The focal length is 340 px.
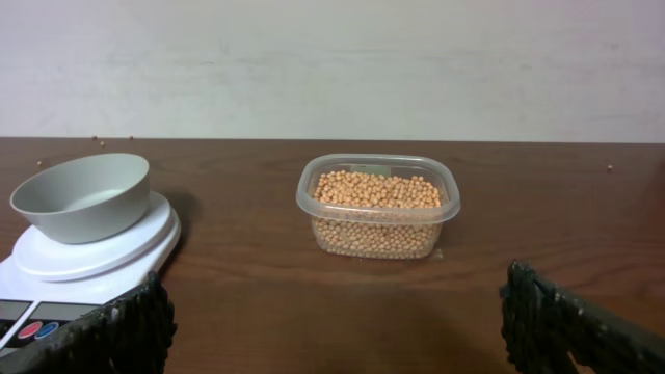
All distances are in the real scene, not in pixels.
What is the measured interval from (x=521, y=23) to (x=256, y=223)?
1.605ft

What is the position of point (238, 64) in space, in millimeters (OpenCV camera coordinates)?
(-153, -203, 568)

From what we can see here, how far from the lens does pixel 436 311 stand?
29.5 centimetres

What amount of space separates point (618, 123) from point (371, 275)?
0.552 m

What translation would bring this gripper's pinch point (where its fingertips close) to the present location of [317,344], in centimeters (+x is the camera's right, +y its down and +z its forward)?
(-0.9, 9.4, 17.7)

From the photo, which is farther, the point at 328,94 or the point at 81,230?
the point at 328,94

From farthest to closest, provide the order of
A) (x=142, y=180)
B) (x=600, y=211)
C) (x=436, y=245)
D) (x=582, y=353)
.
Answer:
1. (x=600, y=211)
2. (x=436, y=245)
3. (x=142, y=180)
4. (x=582, y=353)

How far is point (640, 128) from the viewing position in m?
0.576

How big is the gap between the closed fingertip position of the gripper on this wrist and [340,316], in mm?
214

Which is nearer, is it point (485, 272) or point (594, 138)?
point (485, 272)

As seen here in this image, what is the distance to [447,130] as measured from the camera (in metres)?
0.603

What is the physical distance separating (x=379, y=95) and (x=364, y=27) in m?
0.111

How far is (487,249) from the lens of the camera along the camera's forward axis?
1.191 ft

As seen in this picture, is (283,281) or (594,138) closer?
(283,281)

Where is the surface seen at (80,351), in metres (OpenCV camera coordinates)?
(-0.049, 0.033, 0.066)

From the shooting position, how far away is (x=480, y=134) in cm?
60.2

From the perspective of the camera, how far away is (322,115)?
0.605 meters

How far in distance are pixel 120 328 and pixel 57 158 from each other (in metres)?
0.671

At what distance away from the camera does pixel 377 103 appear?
0.587m

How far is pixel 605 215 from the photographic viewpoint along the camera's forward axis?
0.410 metres

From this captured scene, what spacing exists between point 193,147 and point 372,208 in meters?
0.429

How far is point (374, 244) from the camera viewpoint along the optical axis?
1.103 ft

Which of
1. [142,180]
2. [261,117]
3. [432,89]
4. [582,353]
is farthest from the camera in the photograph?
[261,117]

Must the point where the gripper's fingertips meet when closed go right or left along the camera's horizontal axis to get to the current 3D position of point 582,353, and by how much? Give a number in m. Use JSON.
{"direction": "right", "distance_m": 0.047}

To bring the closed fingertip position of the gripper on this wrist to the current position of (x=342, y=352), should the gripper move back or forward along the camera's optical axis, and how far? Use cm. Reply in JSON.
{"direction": "forward", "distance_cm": 17.0}

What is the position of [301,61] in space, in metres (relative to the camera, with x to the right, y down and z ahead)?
(-0.045, -0.205, 0.559)

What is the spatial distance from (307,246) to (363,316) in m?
0.107
